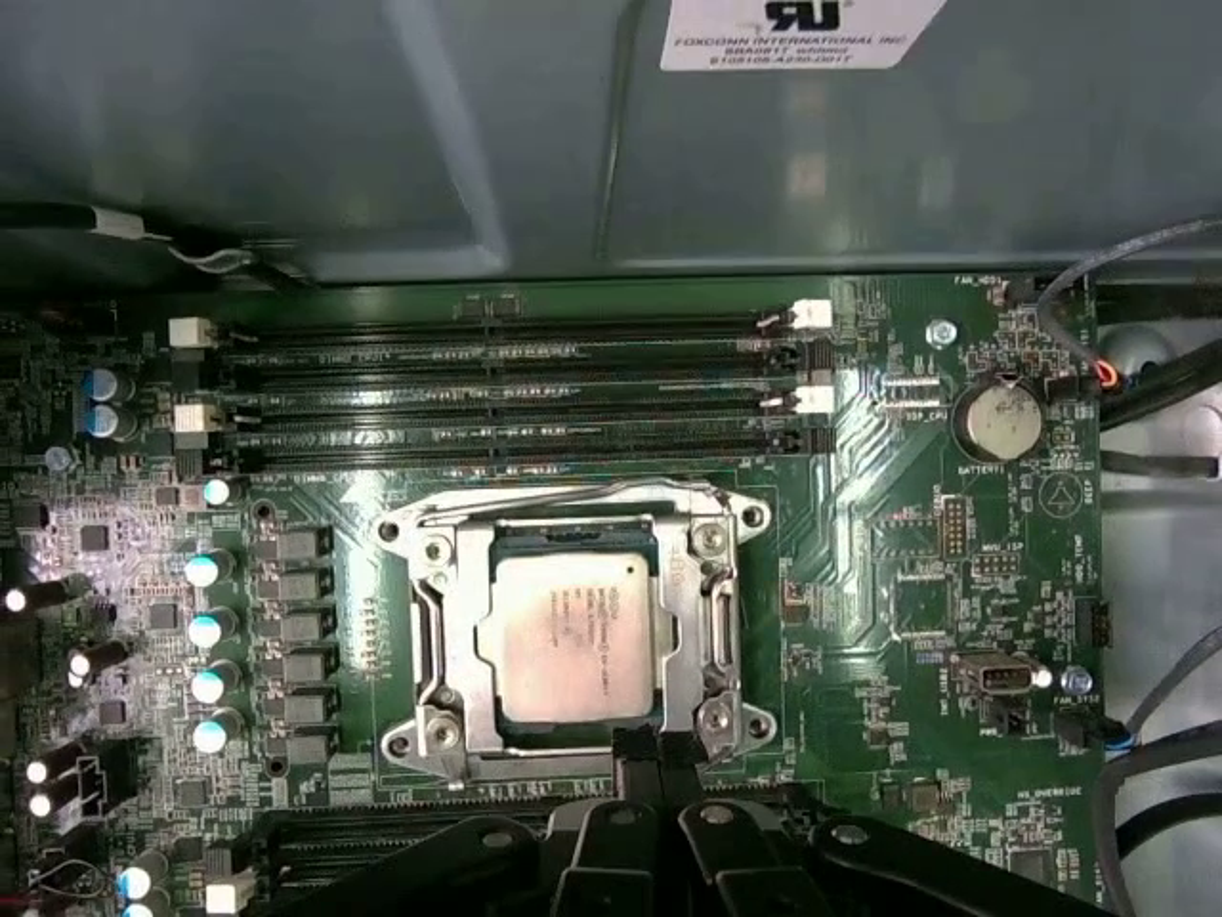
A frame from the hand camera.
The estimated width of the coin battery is 2 cm.
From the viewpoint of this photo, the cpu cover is 19 cm away.
